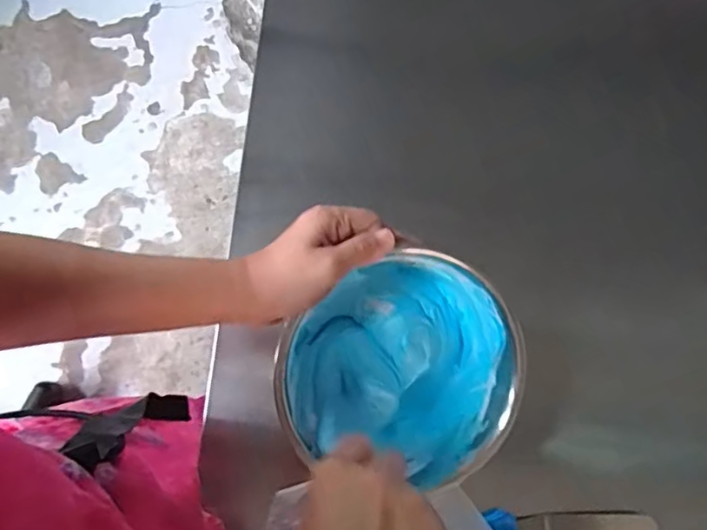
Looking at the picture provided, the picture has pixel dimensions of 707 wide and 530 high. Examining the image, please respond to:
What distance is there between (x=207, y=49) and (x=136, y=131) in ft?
0.83

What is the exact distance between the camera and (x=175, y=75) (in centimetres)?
138.2

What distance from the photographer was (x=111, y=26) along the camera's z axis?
1.40 metres

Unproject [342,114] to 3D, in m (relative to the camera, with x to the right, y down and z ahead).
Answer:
(-0.030, -0.420, 1.700)

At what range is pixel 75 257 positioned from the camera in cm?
36.6

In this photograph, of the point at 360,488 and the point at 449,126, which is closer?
the point at 360,488

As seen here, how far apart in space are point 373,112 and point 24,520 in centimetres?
154.7

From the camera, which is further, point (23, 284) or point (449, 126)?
point (449, 126)

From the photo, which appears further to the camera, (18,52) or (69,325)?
(18,52)

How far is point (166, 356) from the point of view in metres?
1.25

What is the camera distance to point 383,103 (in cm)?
165.8

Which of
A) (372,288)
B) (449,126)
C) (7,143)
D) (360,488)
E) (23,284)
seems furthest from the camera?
(449,126)

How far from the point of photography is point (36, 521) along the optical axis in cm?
22.2

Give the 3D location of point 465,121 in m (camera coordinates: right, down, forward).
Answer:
(0.305, -0.390, 1.654)

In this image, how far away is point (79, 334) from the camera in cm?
38.4

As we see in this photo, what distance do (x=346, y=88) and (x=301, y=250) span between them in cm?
135.8

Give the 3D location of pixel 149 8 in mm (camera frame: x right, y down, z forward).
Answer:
(-477, -601, 1414)

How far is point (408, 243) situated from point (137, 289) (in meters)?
0.17

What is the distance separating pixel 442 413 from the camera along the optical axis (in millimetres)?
476

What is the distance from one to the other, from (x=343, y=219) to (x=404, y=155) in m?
1.35

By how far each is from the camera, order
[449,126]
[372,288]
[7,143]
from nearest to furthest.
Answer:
[372,288], [7,143], [449,126]

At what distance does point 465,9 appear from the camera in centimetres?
146.6

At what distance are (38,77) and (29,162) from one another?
205 mm
